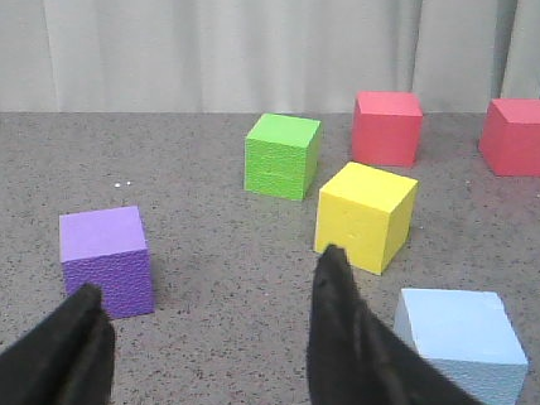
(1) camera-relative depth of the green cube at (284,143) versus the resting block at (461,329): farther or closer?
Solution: farther
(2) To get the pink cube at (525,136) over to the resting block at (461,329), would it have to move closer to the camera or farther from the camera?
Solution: closer
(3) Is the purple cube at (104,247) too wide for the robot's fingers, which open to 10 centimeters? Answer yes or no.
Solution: no
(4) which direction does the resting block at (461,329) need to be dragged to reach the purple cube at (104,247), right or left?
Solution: left
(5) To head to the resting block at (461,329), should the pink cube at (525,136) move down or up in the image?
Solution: down
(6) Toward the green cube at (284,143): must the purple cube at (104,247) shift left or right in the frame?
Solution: right
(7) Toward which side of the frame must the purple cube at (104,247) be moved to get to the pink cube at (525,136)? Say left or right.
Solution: right
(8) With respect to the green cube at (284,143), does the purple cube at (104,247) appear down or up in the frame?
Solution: down
